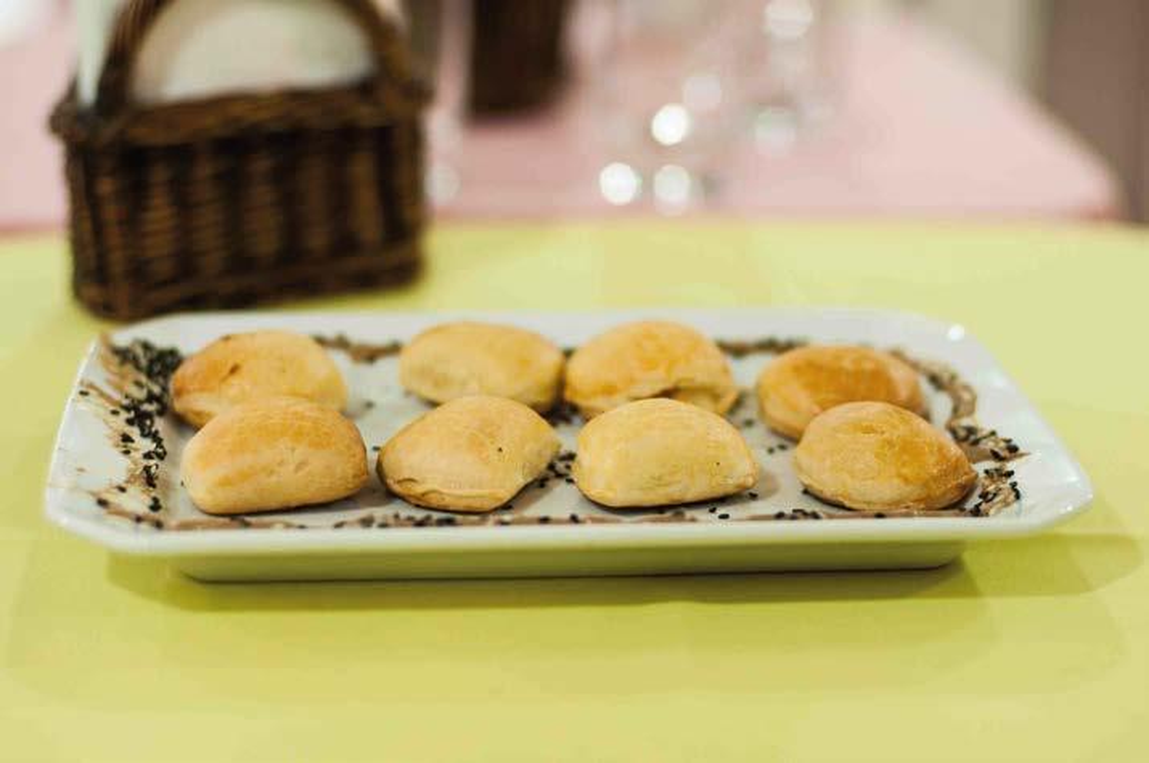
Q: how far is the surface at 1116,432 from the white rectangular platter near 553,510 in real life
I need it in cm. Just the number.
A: 25
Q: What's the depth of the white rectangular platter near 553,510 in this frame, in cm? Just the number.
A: 76
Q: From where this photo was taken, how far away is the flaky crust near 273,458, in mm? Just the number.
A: 739
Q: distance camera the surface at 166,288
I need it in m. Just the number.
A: 1.00
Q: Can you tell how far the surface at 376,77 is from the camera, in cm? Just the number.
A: 102
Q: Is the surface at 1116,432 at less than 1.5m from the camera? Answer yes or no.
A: Yes
